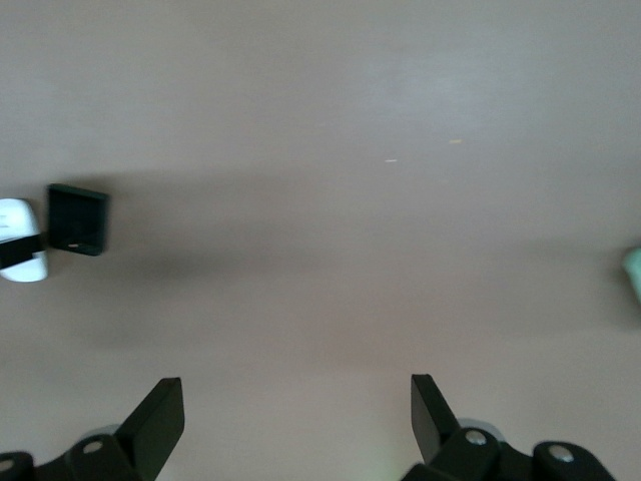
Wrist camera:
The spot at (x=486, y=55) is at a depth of 0.452 m.
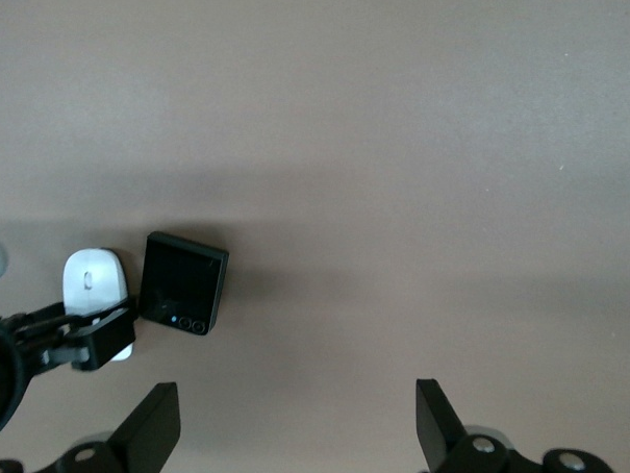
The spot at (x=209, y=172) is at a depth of 0.352 m.
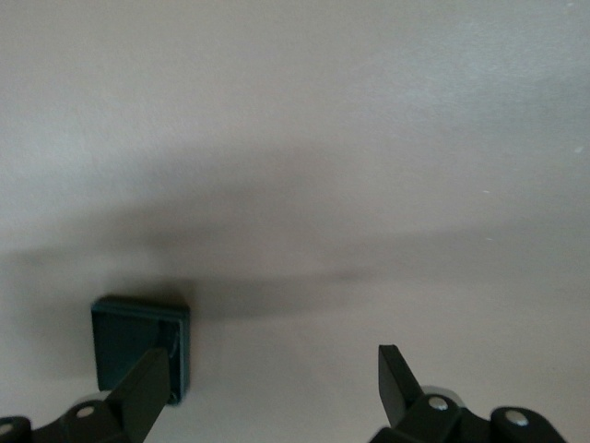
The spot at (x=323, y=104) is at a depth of 0.224 m.
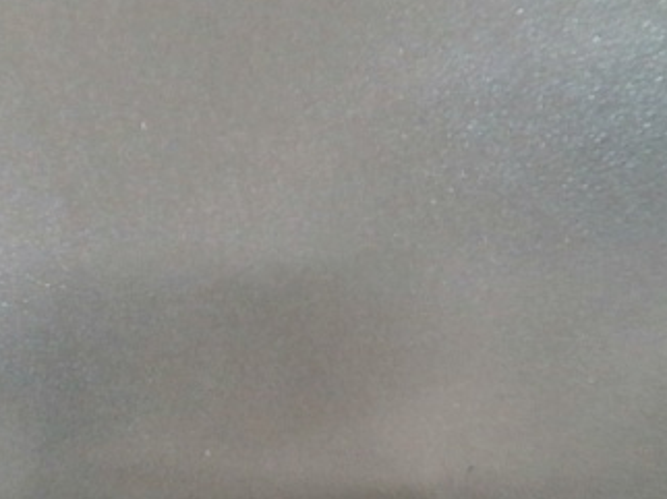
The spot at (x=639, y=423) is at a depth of 0.146 m.
